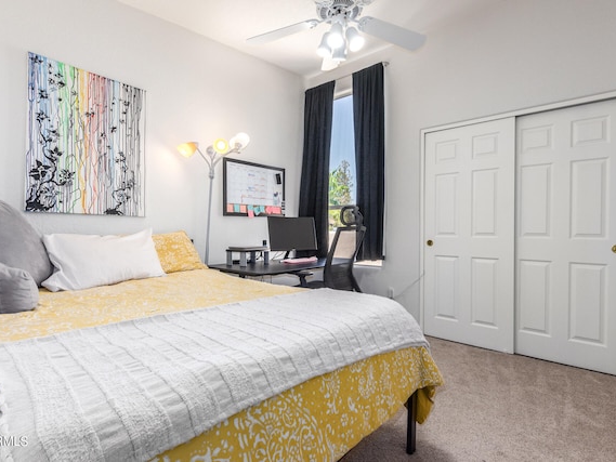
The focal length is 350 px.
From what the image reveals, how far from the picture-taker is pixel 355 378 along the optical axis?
115cm

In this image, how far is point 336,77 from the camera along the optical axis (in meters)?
3.96

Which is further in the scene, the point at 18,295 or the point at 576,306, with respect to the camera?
the point at 576,306

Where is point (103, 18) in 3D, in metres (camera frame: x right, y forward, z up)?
(-1.55, 2.60, 1.61)

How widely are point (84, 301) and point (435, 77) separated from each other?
3.25 m

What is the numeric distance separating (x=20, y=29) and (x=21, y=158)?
0.84m

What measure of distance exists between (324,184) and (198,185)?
1.38m

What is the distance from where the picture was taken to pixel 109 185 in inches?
104

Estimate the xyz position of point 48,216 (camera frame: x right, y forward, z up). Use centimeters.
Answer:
(-178, 234, 10)

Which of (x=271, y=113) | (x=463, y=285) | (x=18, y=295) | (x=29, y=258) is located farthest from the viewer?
(x=271, y=113)

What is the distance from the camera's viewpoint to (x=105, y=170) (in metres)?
2.60

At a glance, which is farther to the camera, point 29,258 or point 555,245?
point 555,245

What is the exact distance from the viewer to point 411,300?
11.1ft

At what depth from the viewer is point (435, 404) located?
1995 mm

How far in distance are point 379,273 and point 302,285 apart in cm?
94

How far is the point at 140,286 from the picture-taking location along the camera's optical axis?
6.48 feet

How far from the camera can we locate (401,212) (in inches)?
136

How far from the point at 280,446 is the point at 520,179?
9.19 feet

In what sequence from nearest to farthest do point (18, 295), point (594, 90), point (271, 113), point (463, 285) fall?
point (18, 295), point (594, 90), point (463, 285), point (271, 113)

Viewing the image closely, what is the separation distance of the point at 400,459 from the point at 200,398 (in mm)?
1190

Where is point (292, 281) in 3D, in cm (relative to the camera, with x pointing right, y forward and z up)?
(-18, 406, -59)

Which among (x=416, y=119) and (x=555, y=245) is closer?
(x=555, y=245)

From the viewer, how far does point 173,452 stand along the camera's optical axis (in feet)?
2.15
